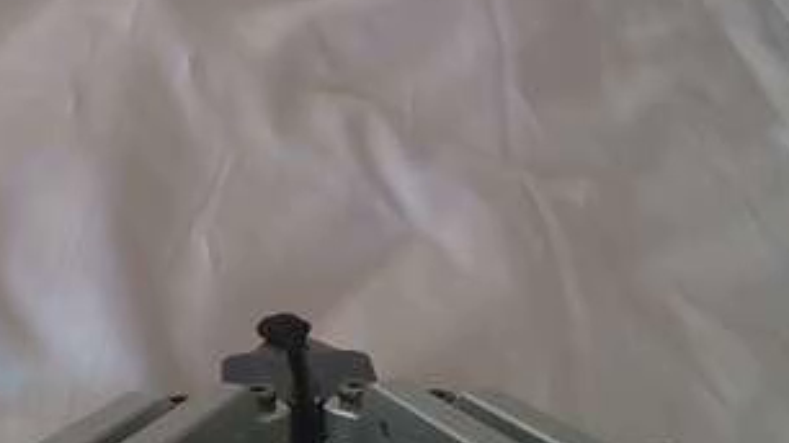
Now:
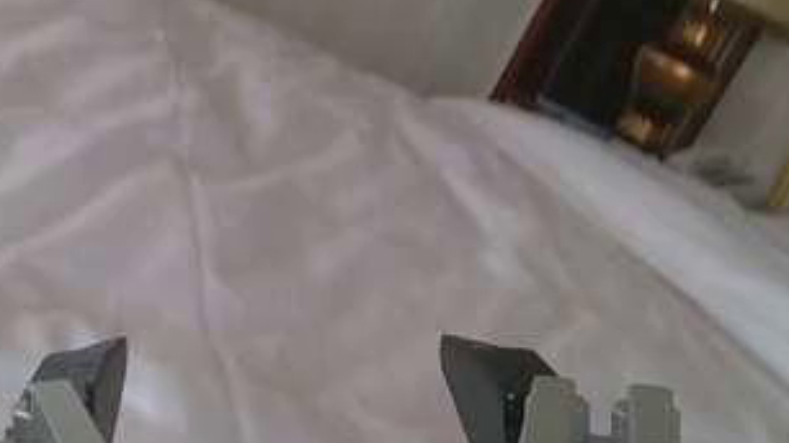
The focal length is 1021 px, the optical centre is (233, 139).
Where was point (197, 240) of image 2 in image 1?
[495, 44]
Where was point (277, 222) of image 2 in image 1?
[572, 42]
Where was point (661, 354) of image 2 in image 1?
out of view
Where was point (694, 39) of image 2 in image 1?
out of view
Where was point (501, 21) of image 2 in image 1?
out of view
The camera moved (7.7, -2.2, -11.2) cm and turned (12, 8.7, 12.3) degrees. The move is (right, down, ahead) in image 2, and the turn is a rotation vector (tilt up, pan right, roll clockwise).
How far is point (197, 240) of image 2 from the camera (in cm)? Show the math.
Same point in image 1: (495, 44)
Lens distortion: small
Corrected for the turn = (495, 44) rotated by (-12, -8.7, -12.3) degrees = (332, 221)
Disparity in x = 332 − 197 = 135 px
Pixels from centre = 332 − 233 = 99 px
Depth = (focal length × move right − pixels from centre × move ahead) / disparity = (1021 × 7.7 − 99 × (-11.2)) / 135 = (7861.7 − (-1108.8)) / 135 = 8970.5 / 135 = 66.4 cm
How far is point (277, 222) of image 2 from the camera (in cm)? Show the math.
Same point in image 1: (572, 42)
Lens distortion: small
Corrected for the turn = (572, 42) rotated by (-12, -8.7, -12.3) degrees = (402, 204)
Disparity in x = 402 − 277 = 125 px
Pixels from centre = 402 − 233 = 169 px
Depth = (focal length × move right − pixels from centre × move ahead) / disparity = (1021 × 7.7 − 169 × (-11.2)) / 125 = (7861.7 − (-1892.8)) / 125 = 9754.5 / 125 = 78.0 cm
